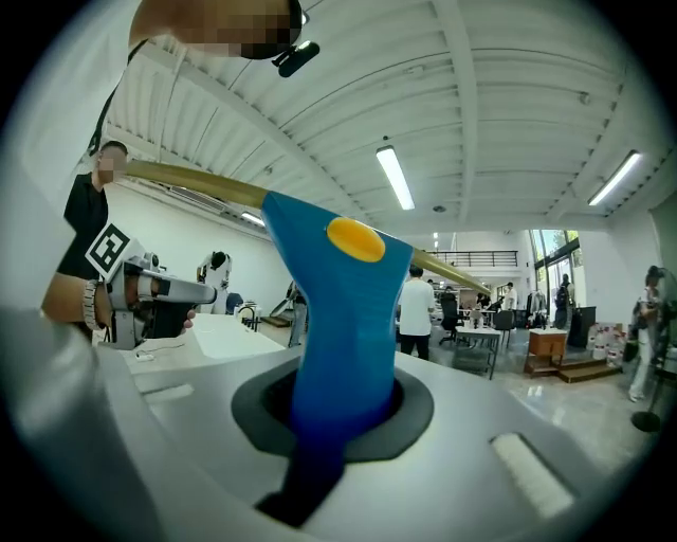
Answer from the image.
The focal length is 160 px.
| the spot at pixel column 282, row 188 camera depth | 269 cm |
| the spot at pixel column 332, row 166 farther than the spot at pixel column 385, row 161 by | 59 cm |
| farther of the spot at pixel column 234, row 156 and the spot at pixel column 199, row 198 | the spot at pixel column 199, row 198 |
